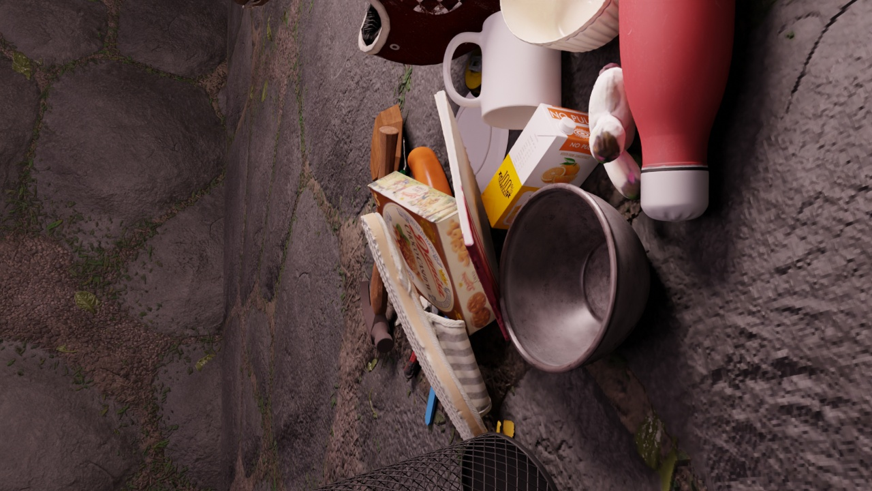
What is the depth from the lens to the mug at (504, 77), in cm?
58.6
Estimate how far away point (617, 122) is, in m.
0.457
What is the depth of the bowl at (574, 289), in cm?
49.4
